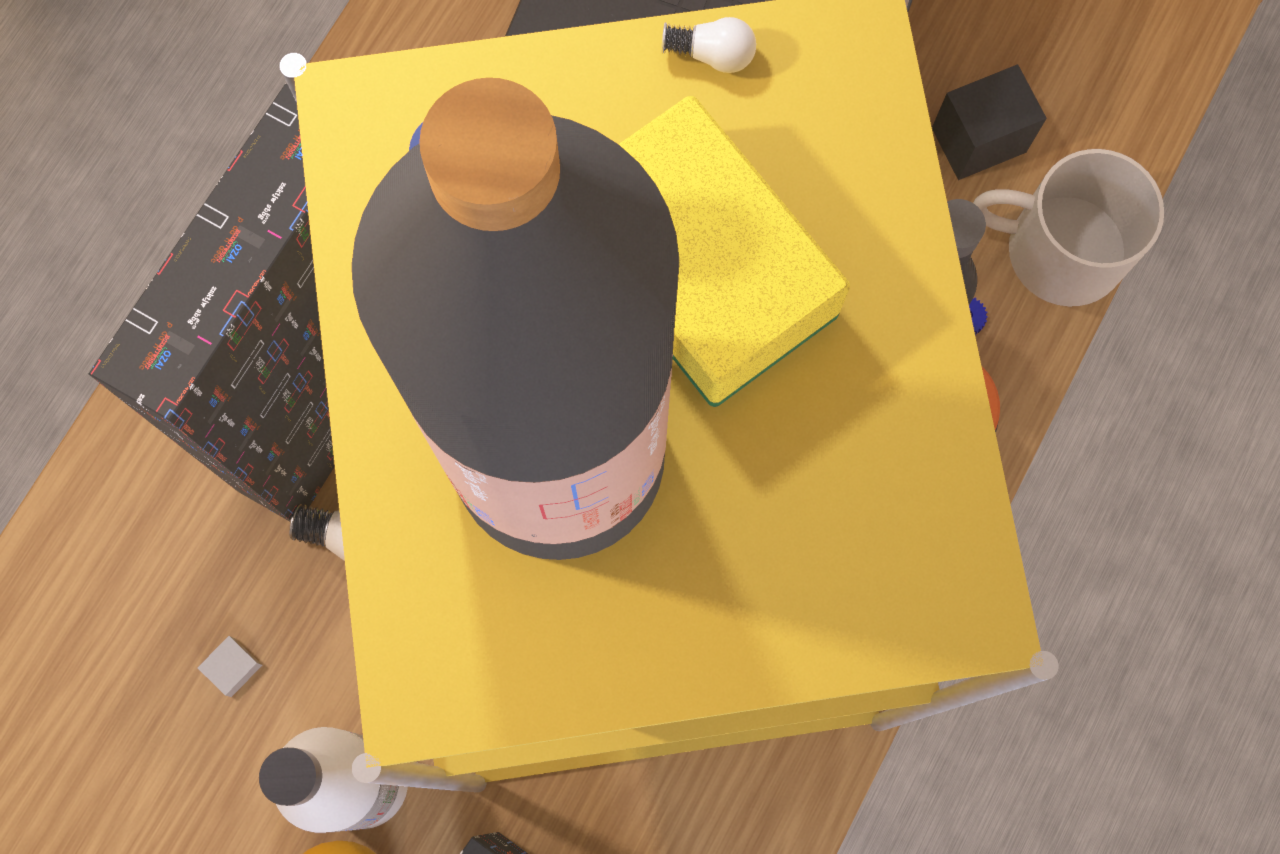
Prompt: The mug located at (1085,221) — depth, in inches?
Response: The mug located at (1085,221) sits about 44.3 in away.

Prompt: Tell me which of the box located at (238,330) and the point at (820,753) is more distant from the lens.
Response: The point at (820,753), by depth.

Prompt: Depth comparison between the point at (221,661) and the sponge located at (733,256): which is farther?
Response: The point at (221,661) is farther.

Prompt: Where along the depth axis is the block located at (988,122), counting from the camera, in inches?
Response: 42.7 in.

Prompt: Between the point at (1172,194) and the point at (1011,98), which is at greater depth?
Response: The point at (1172,194) is further.

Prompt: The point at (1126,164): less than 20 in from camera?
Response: no

